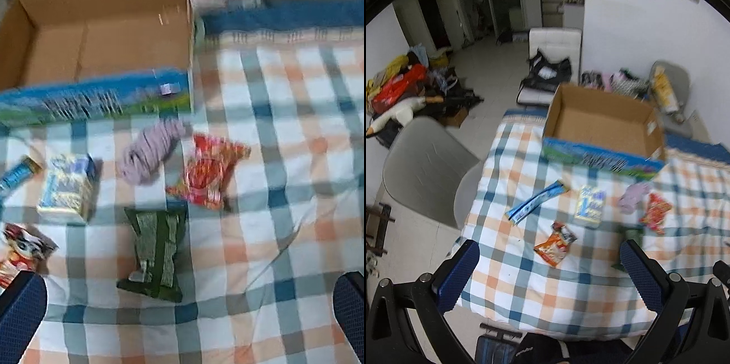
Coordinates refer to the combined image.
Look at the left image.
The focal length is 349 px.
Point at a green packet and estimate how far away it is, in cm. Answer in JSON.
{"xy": [157, 251], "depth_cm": 49.4}
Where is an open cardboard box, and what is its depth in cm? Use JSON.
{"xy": [92, 41], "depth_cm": 63.9}
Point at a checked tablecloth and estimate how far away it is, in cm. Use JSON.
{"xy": [304, 141], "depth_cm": 53.7}
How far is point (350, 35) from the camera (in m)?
0.603
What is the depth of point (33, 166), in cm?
54.3
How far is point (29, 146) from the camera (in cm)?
56.9
